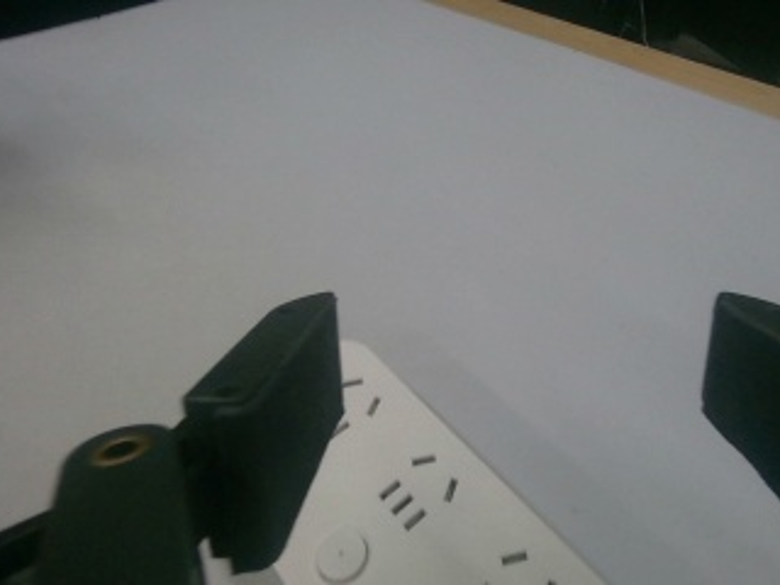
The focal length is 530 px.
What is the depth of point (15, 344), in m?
0.246
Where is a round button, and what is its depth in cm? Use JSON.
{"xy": [342, 554], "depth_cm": 15.6}
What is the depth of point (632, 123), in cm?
38.0
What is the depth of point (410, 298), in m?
0.266
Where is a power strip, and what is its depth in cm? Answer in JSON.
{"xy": [413, 517], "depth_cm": 16.4}
